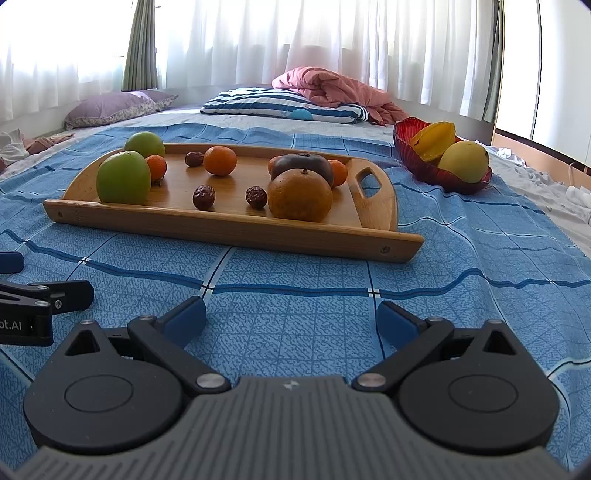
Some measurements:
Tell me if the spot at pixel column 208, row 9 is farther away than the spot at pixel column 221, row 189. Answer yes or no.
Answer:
Yes.
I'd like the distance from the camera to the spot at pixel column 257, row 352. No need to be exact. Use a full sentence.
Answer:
In this image, the depth of the spot at pixel column 257, row 352 is roughly 13cm.
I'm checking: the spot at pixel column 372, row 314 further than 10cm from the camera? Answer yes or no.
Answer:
Yes.
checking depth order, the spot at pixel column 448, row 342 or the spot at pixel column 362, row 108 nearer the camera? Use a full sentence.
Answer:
From the camera's viewpoint, the closer of the spot at pixel column 448, row 342 and the spot at pixel column 362, row 108 is the spot at pixel column 448, row 342.
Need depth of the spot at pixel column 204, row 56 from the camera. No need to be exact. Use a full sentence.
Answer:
Measured from the camera, the spot at pixel column 204, row 56 is 141cm away.
